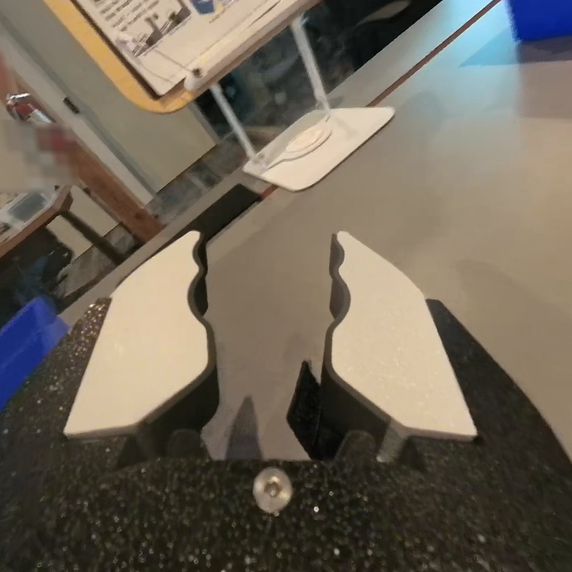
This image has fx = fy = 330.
Does point (x=9, y=313) fall at a range of less than 300 cm from the camera? Answer yes or no.
Yes
Say the depth of the grey table at (x=474, y=248).
22.9 cm
Which is nearer to us in this shot, point (x=87, y=336) or point (x=537, y=84)?
Point (x=87, y=336)
Is point (x=514, y=67) nearer the camera than point (x=164, y=394), or is it the reverse?
Point (x=164, y=394)
How far away does point (x=160, y=358) sit from the point where this was shot?
7.5 cm
